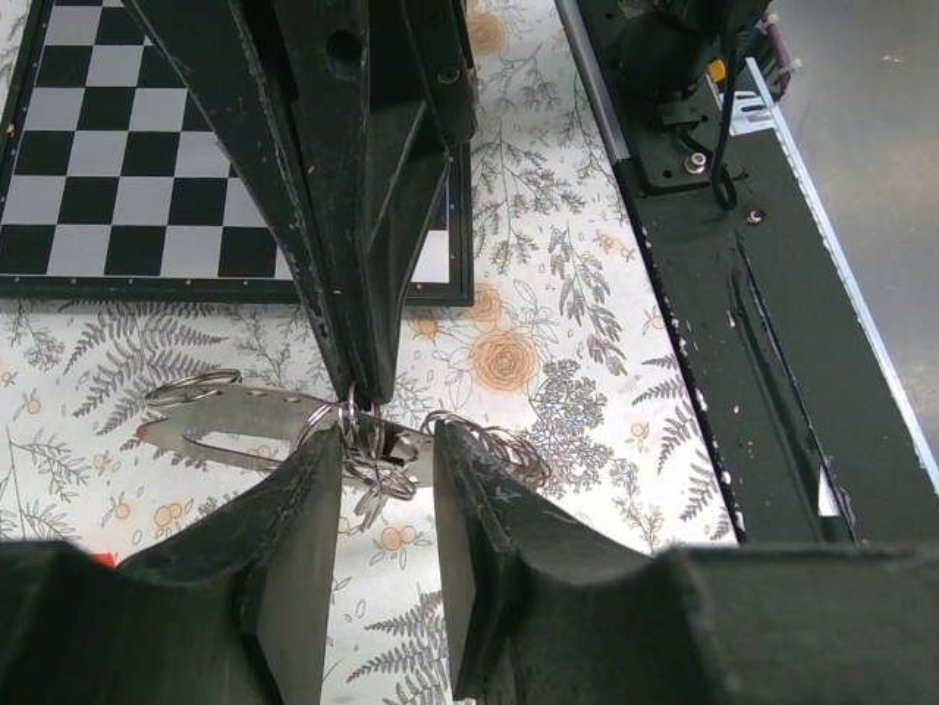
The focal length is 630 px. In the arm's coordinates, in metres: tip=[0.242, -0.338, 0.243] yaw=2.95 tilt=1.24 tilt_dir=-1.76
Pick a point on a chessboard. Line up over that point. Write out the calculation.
Chessboard: at (121, 216)
Going straight down, the gripper lands at: (389, 447)
Error right in the picture: about -0.177 m
Error up in the picture: about 0.193 m
Picture right, in the arm's axes = (cos(yaw), sin(yaw)) = (cos(2.95), sin(2.95)) = (-0.982, 0.190)
Picture up, in the arm's axes = (-sin(yaw), cos(yaw)) = (-0.190, -0.982)
Move = error right * picture right + error up * picture up = -0.177 * (-0.982, 0.190) + 0.193 * (-0.190, -0.982) = (0.137, -0.223) m
Goal = tip + move = (0.242, -0.338) + (0.137, -0.223) = (0.379, -0.561) m
Distance to move = sqrt(0.137^2 + (-0.223)^2) = 0.262 m
Lined up before the move (within 0.02 m)? 0.262 >= 0.02, so no
